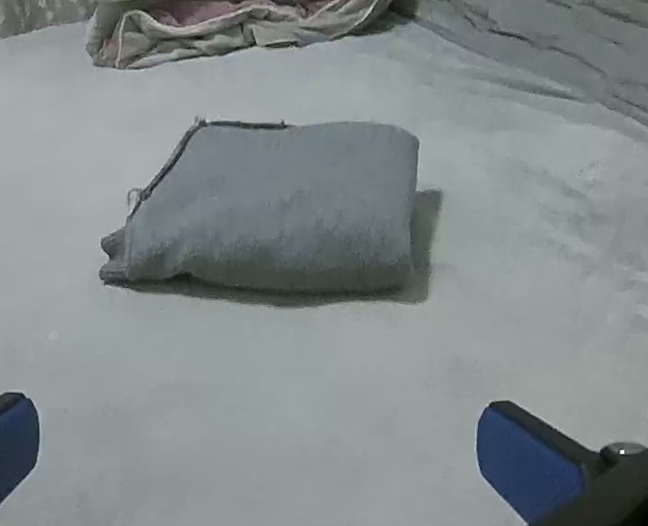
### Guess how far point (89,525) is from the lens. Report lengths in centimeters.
26 centimeters from the camera.

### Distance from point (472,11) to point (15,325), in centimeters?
Best guess: 72 centimeters.

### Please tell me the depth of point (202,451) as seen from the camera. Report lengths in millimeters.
293 millimeters or so.

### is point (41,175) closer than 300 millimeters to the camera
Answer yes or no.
No.

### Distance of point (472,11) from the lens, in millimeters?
855 millimeters from the camera.

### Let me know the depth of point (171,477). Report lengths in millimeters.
It's roughly 281 millimeters from the lens.

